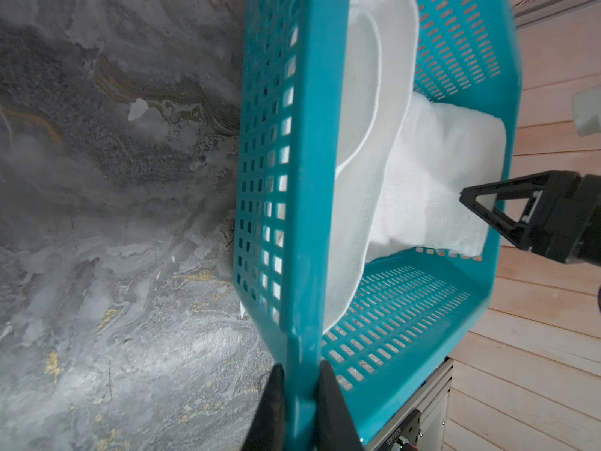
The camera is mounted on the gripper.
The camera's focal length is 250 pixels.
1. For my depth test, please say which of the surface at (570, 37) and the surface at (53, 405) is the farther object.
the surface at (570, 37)
2. Say the depth of the surface at (250, 144).
roughly 145 millimeters
3. Estimate the camera's range to the surface at (66, 385).
roughly 125 millimeters
4. the surface at (261, 408) further than 45 millimeters from cam
Yes or no?
yes
5. Depth to the surface at (62, 301), please.
roughly 122 millimeters
6. Please report the distance between the lens and the surface at (328, 352).
roughly 159 millimeters
